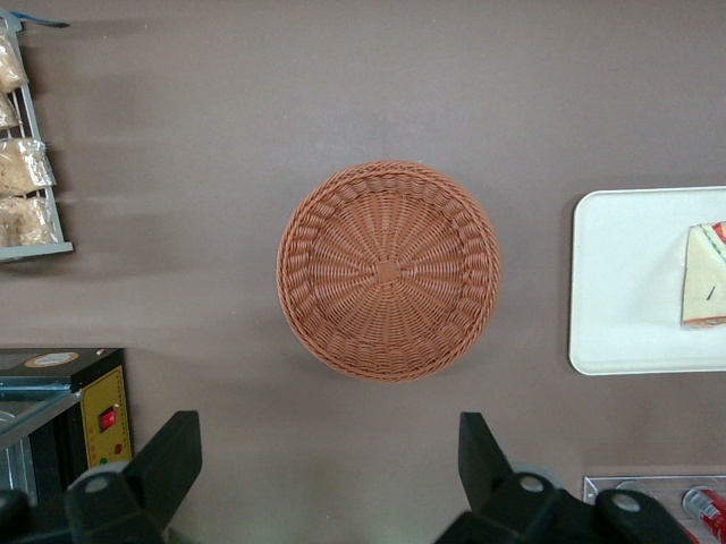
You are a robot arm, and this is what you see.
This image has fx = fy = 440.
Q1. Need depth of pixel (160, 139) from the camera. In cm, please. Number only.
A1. 60.9

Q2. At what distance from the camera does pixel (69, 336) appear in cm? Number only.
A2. 65.5

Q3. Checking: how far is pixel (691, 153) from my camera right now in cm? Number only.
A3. 59.9

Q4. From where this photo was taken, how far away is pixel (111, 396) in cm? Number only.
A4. 61.6

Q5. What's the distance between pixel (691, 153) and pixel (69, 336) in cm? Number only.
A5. 92.8

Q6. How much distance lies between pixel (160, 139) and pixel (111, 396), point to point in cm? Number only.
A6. 36.6

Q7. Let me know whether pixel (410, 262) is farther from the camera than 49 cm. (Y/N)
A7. Y

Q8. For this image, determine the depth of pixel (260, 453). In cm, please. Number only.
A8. 67.9

